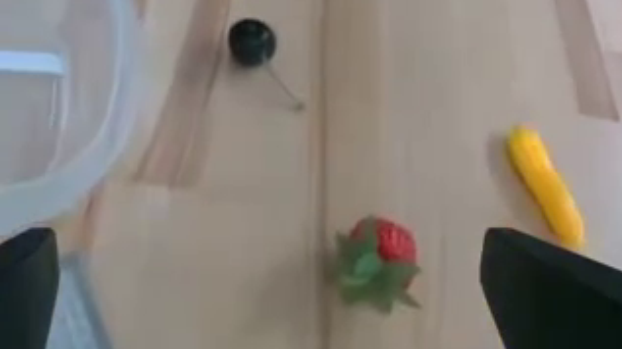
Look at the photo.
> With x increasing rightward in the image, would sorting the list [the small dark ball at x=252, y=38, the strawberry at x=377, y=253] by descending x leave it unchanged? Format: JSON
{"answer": "no"}
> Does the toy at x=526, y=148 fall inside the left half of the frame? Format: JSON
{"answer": "no"}
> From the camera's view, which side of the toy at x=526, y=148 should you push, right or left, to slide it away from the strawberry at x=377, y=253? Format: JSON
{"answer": "left"}
